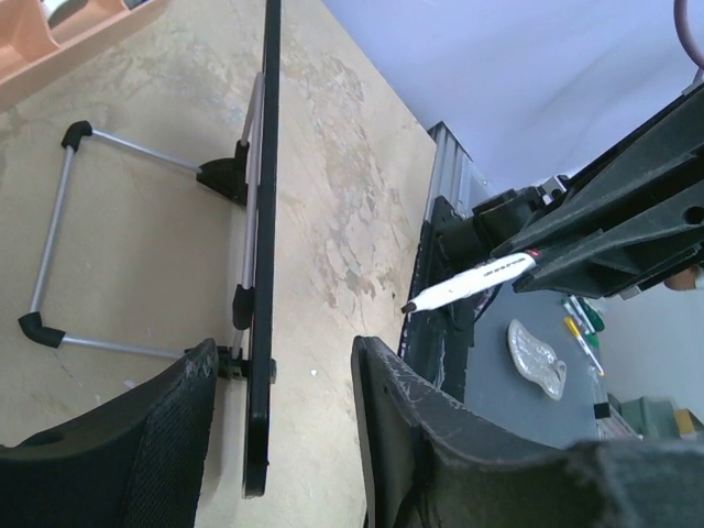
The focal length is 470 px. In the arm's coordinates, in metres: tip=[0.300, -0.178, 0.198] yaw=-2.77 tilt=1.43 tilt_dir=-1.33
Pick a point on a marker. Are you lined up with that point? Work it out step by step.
Marker: at (472, 281)
Spot straight below the gripper: (86, 439)
Offset right in the picture ≈ 0.070 m
Offset up in the picture ≈ 0.038 m
Picture right, in the arm's axes = (cos(yaw), sin(yaw)) = (cos(-2.77), sin(-2.77)) = (-0.932, -0.363)
Picture up, in the arm's axes = (-sin(yaw), cos(yaw)) = (0.363, -0.932)
Move = offset right × picture right + offset up × picture up = 0.070 × (-0.932, -0.363) + 0.038 × (0.363, -0.932) = (-0.051, -0.061) m
New position = tip + move = (0.300, -0.178) + (-0.051, -0.061) = (0.249, -0.239) m
Distance to move = √((-0.051)² + (-0.061)²) = 0.080 m
Lined up (within 0.02 m)? 0.080 ≥ 0.02, so no
